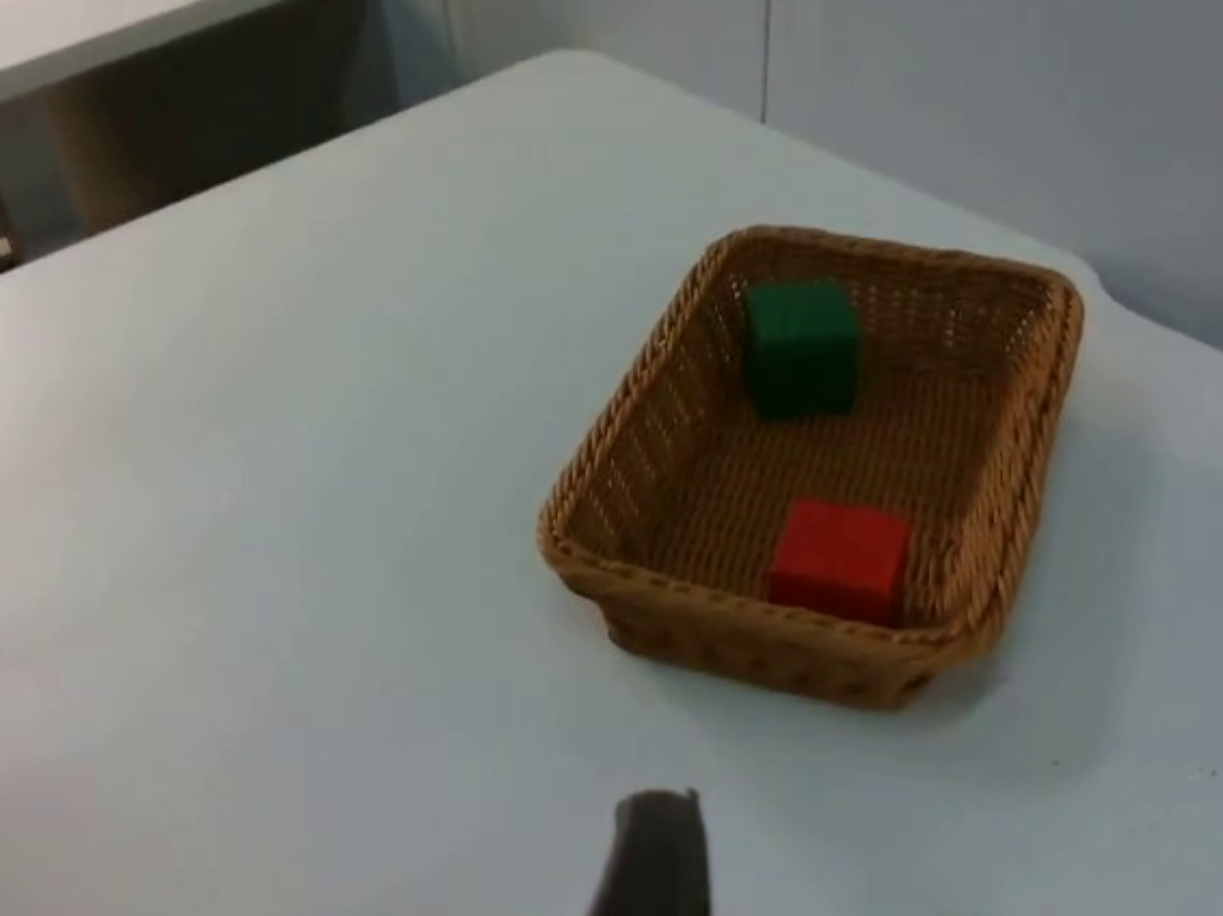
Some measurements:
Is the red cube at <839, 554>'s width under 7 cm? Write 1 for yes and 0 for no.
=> 1
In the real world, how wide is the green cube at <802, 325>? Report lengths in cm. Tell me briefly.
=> 5.4 cm, roughly.
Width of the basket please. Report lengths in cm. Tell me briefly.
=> It measures about 19.5 cm.
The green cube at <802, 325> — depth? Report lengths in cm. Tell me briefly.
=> Depth: 65.4 cm.
